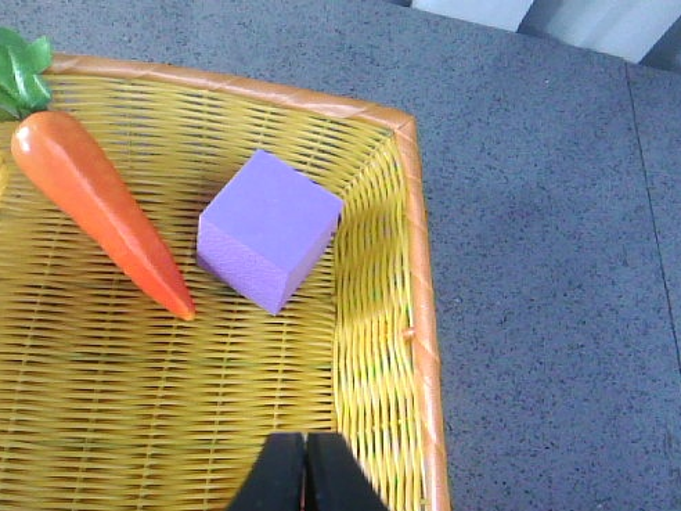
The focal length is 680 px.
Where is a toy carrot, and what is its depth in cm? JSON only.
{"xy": [54, 151], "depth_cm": 36.5}
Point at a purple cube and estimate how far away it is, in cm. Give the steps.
Position in the image: (267, 227)
Edge pixels: (228, 283), (301, 174)
Size in pixels = √((301 - 228)² + (283 - 174)²) = 131 px
True size ≈ 7.7 cm
Distance = focal length · true size / size in pixels = 680 · 7.7 / 131 = 40.0 cm
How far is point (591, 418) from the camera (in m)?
0.450
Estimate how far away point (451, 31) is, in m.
0.565
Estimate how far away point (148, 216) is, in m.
0.422
